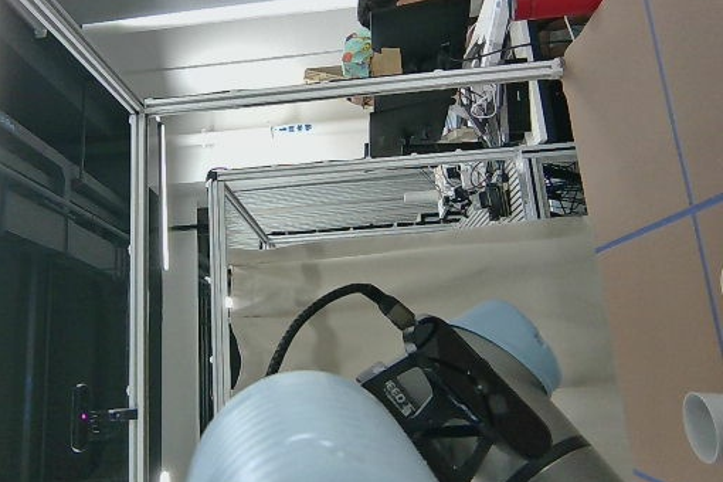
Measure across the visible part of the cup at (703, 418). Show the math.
True span ≈ 8.1 cm
Endpoints: (703, 393), (703, 461)
Span in pixels = 461 - 393 = 68 px
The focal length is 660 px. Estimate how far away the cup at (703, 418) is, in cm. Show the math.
Depth = focal length · true span / span in pixels = 660 · 8.1 / 68 = 78.6 cm
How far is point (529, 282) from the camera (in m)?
1.811
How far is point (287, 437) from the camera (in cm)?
25.0
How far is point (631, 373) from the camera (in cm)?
114.3
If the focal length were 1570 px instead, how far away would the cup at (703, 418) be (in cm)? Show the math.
Depth = focal length · true span / span in pixels = 1570 · 8.1 / 68 = 187.0 cm
